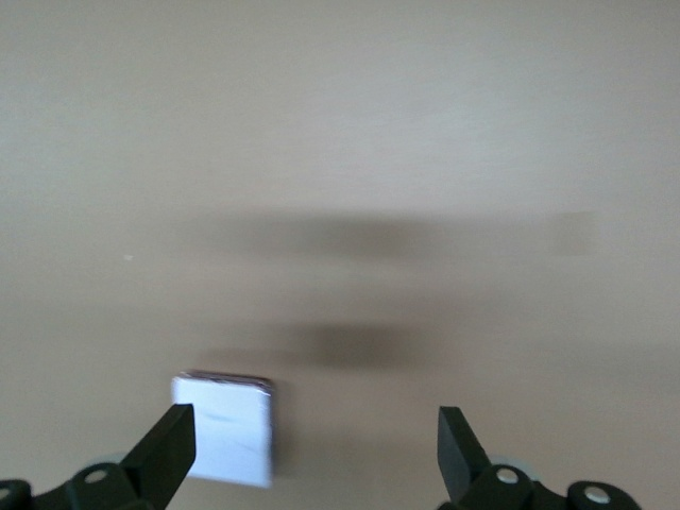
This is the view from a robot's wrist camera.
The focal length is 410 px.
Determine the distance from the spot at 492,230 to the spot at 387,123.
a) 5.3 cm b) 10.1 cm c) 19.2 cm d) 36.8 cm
b) 10.1 cm
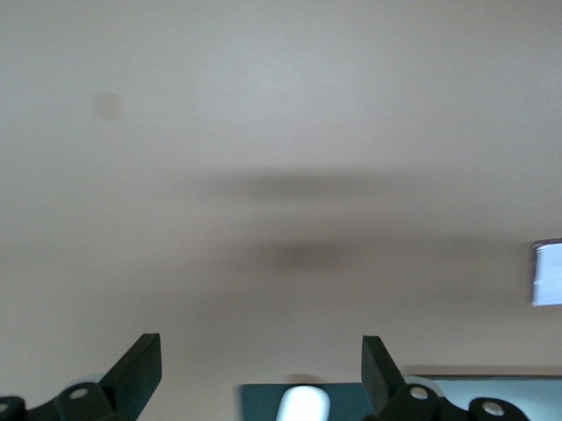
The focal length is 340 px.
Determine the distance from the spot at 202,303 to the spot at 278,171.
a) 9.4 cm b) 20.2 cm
b) 20.2 cm
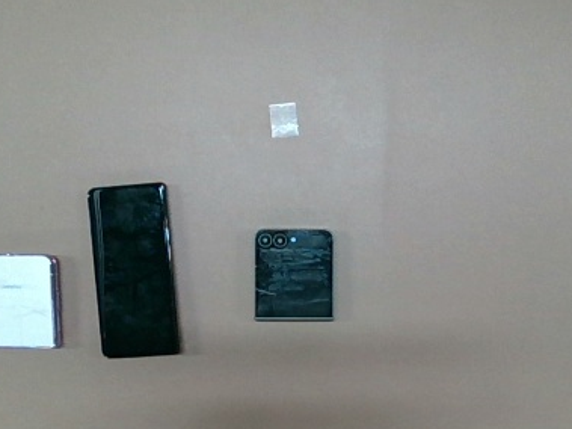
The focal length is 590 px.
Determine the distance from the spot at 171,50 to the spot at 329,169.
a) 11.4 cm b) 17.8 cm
b) 17.8 cm
